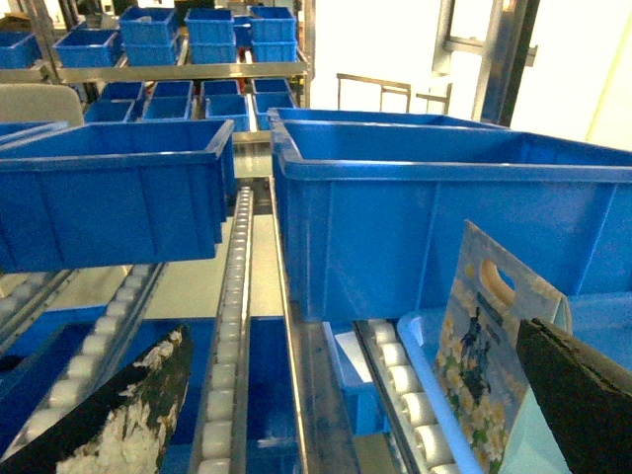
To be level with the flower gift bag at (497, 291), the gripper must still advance 14 cm.
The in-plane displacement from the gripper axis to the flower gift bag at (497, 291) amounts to 11 cm right and 9 cm down.
